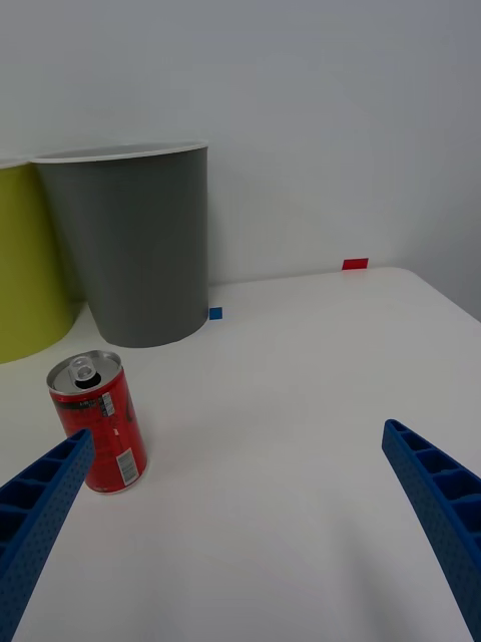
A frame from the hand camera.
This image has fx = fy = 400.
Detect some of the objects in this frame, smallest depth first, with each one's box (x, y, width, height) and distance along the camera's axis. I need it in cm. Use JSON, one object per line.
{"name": "red soda can", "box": [47, 350, 100, 144], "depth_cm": 26.2}
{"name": "gray trash bin", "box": [34, 142, 174, 205], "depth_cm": 41.5}
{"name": "yellow-green trash bin", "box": [0, 160, 73, 203], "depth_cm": 49.4}

